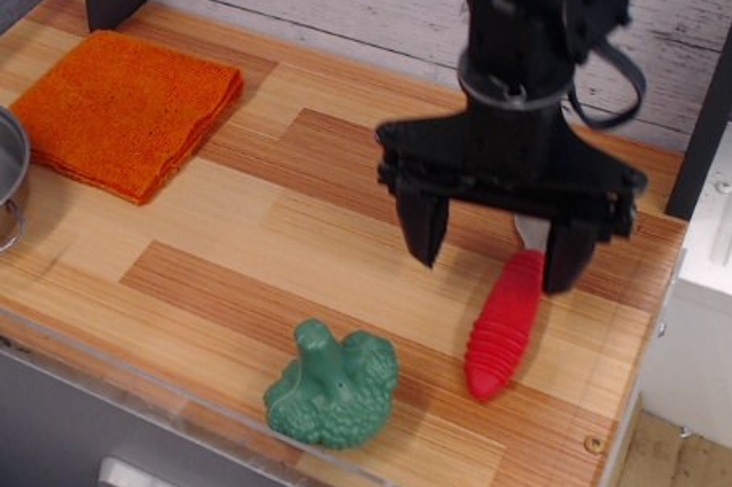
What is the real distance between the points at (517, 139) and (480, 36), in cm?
4.4
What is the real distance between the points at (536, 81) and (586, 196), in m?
0.068
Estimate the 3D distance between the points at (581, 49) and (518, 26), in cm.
2.3
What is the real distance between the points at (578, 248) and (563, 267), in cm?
1.5
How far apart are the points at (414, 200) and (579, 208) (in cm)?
6.4
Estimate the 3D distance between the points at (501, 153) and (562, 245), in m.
0.049
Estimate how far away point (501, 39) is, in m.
0.323
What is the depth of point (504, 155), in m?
0.360
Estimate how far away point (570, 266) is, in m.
0.388
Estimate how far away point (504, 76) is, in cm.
33.2
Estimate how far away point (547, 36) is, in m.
0.313
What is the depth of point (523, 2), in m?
0.310
